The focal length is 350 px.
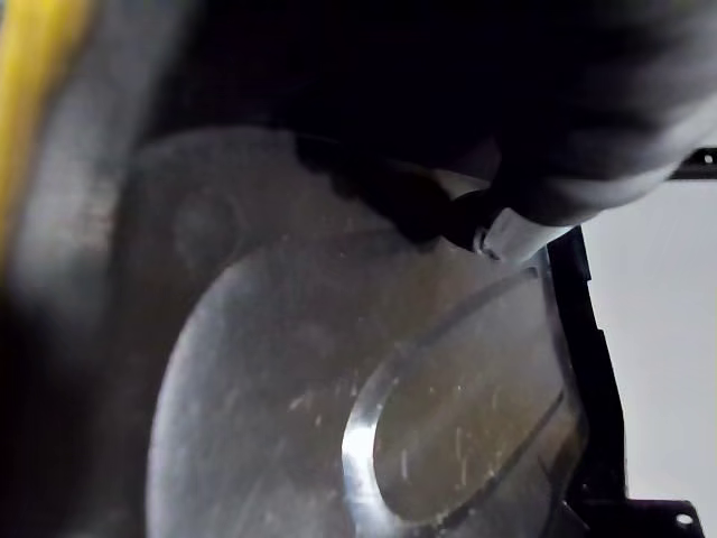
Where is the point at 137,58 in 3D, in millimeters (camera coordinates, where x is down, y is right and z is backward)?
(-38, -38, -59)

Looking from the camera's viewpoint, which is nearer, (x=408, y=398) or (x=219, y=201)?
(x=219, y=201)

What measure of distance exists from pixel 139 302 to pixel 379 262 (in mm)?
61

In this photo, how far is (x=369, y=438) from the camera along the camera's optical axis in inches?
3.72

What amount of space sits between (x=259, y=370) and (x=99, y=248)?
0.036 meters

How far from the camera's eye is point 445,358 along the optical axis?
0.399 feet

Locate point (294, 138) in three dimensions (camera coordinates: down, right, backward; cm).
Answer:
(-4.1, -2.0, -9.6)

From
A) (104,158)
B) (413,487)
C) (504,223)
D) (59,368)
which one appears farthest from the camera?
(413,487)

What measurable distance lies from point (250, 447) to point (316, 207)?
2.46 inches

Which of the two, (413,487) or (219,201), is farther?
(413,487)

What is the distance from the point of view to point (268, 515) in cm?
8.1

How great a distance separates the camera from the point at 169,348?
6.1 centimetres

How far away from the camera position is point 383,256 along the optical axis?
0.340 feet

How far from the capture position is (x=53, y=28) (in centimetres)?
4.7

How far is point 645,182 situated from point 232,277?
0.078 m

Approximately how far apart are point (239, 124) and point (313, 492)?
0.307 ft

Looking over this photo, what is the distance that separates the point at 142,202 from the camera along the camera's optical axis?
0.072m

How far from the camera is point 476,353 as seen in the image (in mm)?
137

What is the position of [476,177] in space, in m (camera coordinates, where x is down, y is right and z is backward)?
(-0.039, 0.039, -0.122)

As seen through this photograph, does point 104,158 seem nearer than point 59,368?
No

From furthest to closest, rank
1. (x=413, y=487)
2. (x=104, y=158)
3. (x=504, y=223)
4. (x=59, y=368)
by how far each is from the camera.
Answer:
(x=413, y=487), (x=504, y=223), (x=104, y=158), (x=59, y=368)

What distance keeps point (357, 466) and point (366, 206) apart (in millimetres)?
73

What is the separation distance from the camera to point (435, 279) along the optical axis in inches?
4.55
